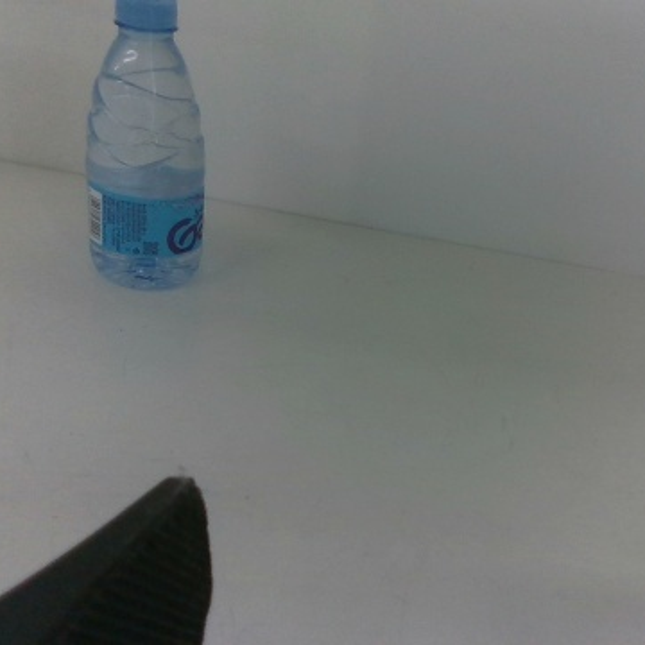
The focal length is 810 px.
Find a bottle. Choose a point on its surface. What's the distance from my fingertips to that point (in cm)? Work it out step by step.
Where the fingertips would meet: at (458, 537), depth ≈ 11.9 cm
Bottle: at (146, 137), depth ≈ 45.7 cm
Forward = object depth - fingertip depth = 45.7 - 11.9 = 33.8 cm
Right of the fingertips ≈ -15.7 cm
Down from the fingertips ≈ -13.5 cm
Total distance = sqrt(forward^2 + right^2 + down^2) = sqrt(33.8^2 + (-15.7)^2 + (-13.5)^2) = 39.6 cm
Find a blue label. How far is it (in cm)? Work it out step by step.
Pixel: (140, 226)
Edges: (91, 218), (201, 227)
Size in the image = sqrt((201 - 91)^2 + (227 - 218)^2) = 110 px
Physical size ≈ 6.3 cm
Distance from the camera = focal length * physical size / size in the image = 810 * 6.3 / 110 = 46.4 cm
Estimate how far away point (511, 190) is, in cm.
63.5
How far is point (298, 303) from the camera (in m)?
0.52
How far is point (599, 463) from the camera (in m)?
0.43
